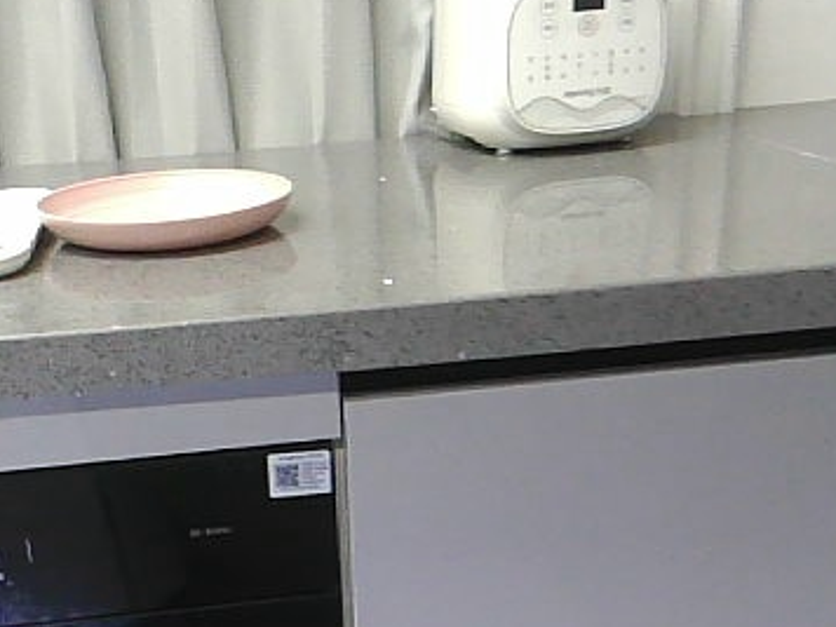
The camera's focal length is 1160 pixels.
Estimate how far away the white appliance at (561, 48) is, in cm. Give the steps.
True span: about 22.2 cm
Endpoints: (433, 48), (665, 48)
Span in the image = 665 - 433 = 232 px
Depth = focal length * true span / span in the image = 1160 * 22.2 / 232 = 111.0 cm
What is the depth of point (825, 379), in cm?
74.0
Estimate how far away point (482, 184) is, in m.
1.005
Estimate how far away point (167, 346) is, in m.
0.683
